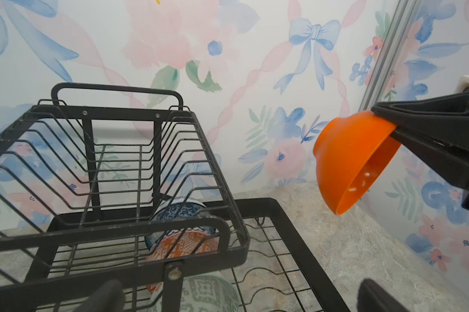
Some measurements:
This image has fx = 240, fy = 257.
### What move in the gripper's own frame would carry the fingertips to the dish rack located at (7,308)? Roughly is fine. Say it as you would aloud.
Twelve centimetres left; three centimetres down; two centimetres forward.

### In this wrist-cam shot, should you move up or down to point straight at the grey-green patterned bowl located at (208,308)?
Down.

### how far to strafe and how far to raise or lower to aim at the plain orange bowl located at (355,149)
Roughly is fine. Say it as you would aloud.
Ten centimetres right; zero centimetres up.

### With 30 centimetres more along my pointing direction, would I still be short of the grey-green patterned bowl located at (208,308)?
No.

